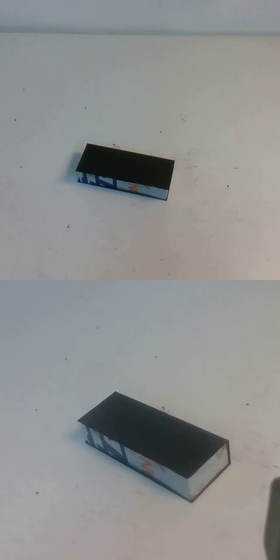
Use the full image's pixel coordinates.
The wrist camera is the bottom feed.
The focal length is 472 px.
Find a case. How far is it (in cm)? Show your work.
Pixel: (154, 442)
Edges: (137, 471), (169, 415)
Size in the image = √((169 - 137)² + (471 - 415)²) = 64 px
Physical size ≈ 7.4 cm
Depth = focal length · physical size / size in the image = 472 · 7.4 / 64 = 54.6 cm
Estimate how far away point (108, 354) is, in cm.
74.4
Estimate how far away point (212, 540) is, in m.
0.45
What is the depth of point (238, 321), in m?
0.74
